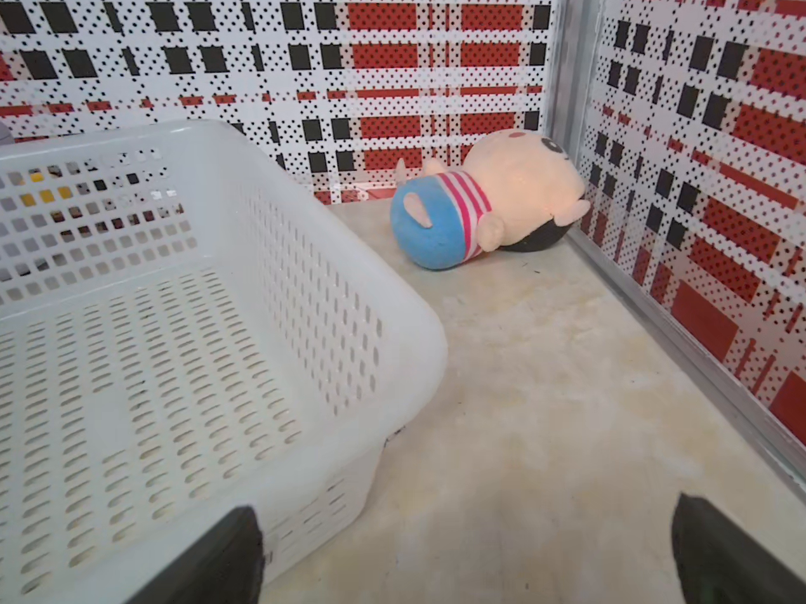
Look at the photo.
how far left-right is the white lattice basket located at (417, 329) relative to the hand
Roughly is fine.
2cm to the left
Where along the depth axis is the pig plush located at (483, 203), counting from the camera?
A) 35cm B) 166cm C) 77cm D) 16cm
A) 35cm
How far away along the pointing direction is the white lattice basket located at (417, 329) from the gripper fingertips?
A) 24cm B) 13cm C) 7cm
C) 7cm
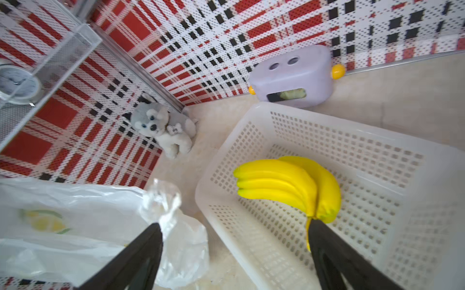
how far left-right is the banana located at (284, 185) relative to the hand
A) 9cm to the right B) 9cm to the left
A) 9cm to the right
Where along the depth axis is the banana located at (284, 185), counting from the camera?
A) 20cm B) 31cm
B) 31cm
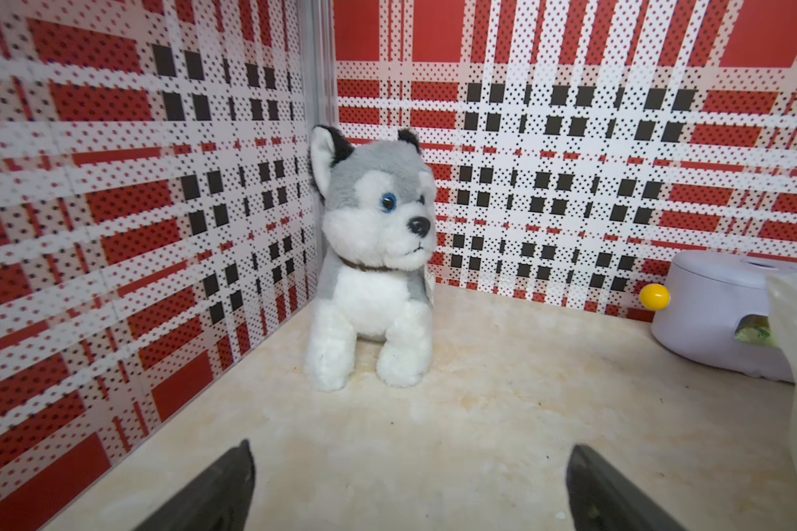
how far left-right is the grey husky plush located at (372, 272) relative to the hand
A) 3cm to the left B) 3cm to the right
A) 3cm to the left
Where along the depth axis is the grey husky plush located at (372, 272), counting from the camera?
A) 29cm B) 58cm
A) 29cm
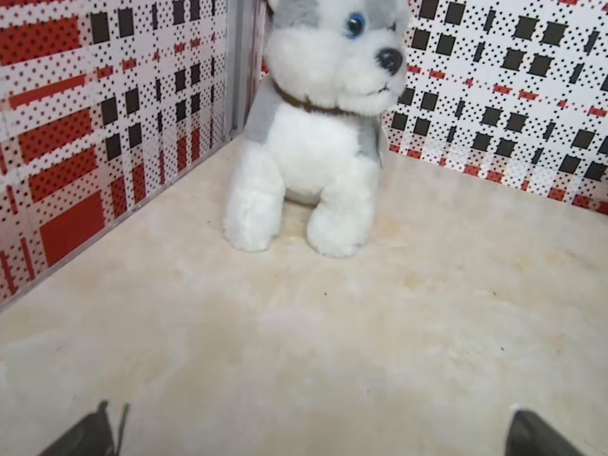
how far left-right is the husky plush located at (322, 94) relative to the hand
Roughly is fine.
1cm to the right
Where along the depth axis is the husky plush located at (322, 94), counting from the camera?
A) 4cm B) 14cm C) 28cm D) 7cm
C) 28cm
